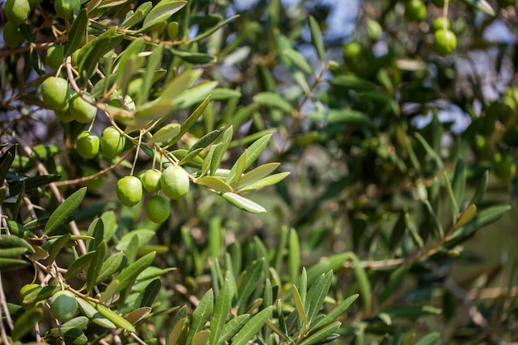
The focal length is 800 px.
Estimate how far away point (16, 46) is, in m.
0.562
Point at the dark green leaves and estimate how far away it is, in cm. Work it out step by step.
Pixel: (64, 211)
Endpoints: (45, 233), (85, 187)
Span in pixels = √((85 − 45)² + (233 − 187)²) = 61 px
True span ≈ 3.9 cm
Distance from the camera = focal length × true span / span in pixels = 800 × 3.9 / 61 = 51.1 cm
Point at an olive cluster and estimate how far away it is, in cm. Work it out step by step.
Pixel: (114, 148)
Endpoints: (43, 82), (169, 204)
Span in pixels = √((169 − 43)² + (204 − 82)²) = 175 px
True span ≈ 10.3 cm
Distance from the camera = focal length × true span / span in pixels = 800 × 10.3 / 175 = 47.1 cm
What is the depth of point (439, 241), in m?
0.687
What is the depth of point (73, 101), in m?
0.465
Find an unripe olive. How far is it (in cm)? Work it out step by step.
Pixel: (175, 182)
Endpoints: (173, 165), (176, 198)
Span in pixels = √((176 − 173)² + (198 − 165)²) = 33 px
True span ≈ 1.9 cm
Distance from the camera = focal length × true span / span in pixels = 800 × 1.9 / 33 = 46.1 cm
